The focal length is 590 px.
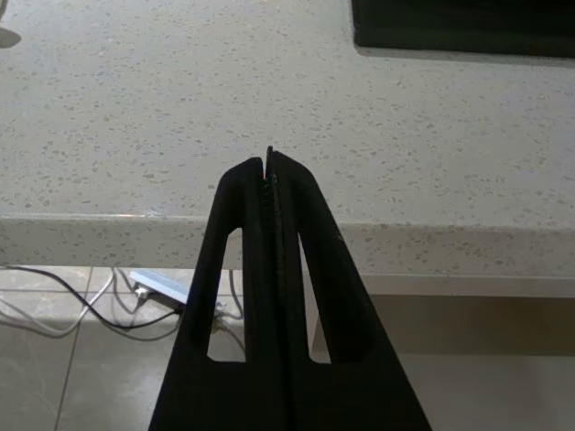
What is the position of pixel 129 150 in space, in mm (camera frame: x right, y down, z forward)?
(-87, -36, 314)

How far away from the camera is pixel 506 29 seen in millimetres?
405

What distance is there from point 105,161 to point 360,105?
15.3cm

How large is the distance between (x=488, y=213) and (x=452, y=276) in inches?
1.47

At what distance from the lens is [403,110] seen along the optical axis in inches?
13.80

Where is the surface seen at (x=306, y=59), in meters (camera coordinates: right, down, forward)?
(0.011, -0.104, 0.390)

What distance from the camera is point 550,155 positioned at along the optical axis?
0.326 metres

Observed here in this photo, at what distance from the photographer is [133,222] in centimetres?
27.6

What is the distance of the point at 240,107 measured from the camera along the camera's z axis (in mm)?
348

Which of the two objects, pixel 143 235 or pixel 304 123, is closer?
pixel 143 235

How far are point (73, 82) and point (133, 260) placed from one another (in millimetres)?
143

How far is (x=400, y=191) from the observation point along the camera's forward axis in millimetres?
300

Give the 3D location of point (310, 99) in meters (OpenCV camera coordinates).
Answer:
(0.013, -0.070, 0.357)

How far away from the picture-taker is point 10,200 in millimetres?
282

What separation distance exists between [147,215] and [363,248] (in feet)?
0.346

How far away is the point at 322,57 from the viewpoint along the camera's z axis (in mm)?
393

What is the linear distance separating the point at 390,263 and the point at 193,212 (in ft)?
0.327

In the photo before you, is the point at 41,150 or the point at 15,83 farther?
the point at 15,83

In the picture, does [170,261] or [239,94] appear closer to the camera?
[170,261]

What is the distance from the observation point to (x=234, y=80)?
0.369m

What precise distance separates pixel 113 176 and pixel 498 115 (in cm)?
22.1
